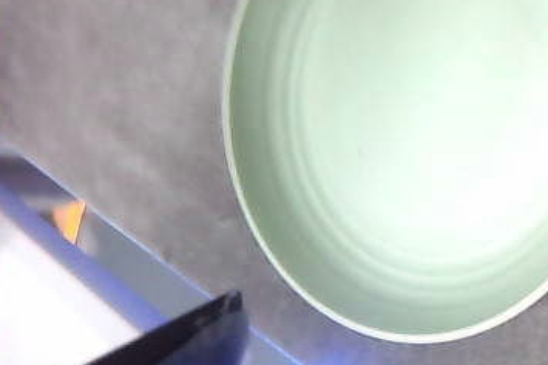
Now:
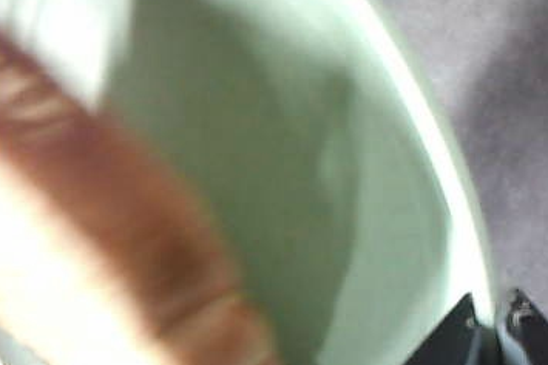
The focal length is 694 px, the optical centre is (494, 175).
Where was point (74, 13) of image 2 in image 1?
out of view
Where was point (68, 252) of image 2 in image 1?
out of view
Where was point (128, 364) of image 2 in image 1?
out of view
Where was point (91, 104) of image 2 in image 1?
out of view
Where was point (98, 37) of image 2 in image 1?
out of view
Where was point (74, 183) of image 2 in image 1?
out of view
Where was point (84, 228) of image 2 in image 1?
out of view
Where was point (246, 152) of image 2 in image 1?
out of view
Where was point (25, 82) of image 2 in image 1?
out of view
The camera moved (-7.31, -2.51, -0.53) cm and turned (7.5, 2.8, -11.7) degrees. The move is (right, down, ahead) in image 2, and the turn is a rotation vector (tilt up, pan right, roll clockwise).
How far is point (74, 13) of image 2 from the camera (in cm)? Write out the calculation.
Same point in image 1: out of view, so can't triangulate
Depth by eye ≈ 17.2 cm
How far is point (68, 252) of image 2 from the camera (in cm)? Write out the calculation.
Same point in image 1: out of view, so can't triangulate
Depth by eye ≈ 16.1 cm
